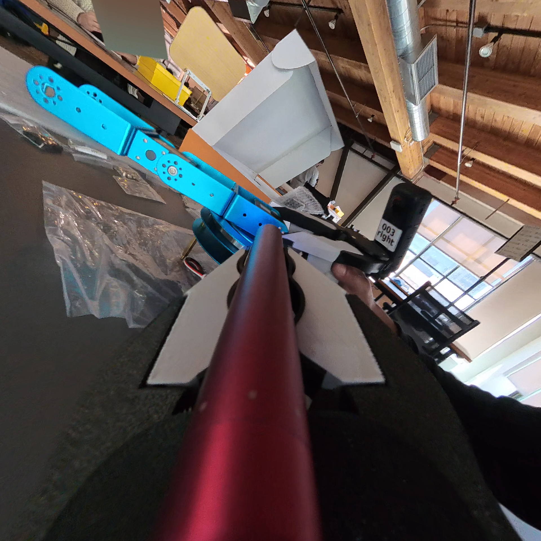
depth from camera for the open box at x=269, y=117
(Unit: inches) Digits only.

23.1

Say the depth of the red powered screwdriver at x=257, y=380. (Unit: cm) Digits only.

4.9

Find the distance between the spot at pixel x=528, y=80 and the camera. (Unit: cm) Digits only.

262.8

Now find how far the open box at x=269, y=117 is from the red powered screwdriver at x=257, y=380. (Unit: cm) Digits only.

68.3

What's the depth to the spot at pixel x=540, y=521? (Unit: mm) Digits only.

228

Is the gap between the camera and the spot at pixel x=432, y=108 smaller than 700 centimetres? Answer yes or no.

yes

